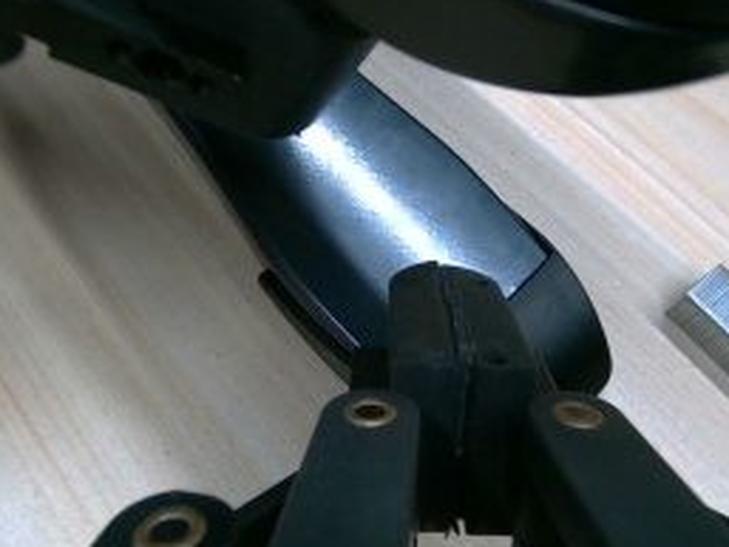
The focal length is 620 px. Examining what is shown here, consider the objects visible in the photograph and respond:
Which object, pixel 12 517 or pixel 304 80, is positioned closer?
pixel 304 80

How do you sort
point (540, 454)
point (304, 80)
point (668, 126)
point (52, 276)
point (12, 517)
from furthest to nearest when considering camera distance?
point (668, 126)
point (52, 276)
point (12, 517)
point (304, 80)
point (540, 454)

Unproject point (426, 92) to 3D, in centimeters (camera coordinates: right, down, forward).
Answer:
(1.6, -4.7, 16.1)

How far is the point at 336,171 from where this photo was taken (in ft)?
0.43

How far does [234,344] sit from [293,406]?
18 millimetres

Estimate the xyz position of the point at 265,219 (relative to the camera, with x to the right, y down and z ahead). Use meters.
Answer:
(-0.020, -0.011, 0.126)

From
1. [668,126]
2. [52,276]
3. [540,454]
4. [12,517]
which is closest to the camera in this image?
[540,454]

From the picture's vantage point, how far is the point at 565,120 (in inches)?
6.23

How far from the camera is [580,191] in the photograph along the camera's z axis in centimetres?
14.9

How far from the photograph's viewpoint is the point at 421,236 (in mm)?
124

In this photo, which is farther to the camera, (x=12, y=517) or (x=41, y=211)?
(x=41, y=211)

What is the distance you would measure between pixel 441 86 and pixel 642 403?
92mm

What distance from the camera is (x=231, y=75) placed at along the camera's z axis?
0.09m

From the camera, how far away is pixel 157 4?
8.2 cm

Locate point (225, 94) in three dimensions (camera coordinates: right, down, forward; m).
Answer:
(-0.020, -0.026, 0.089)

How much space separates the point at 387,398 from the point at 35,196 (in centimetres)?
11.1

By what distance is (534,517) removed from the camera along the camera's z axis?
0.07 m

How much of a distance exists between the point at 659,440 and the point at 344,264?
0.239 feet

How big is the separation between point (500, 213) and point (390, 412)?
0.07 m

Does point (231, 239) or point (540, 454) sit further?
point (231, 239)

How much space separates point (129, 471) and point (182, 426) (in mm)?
12

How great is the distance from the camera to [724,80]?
0.545 ft

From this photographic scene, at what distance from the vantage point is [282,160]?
132 mm
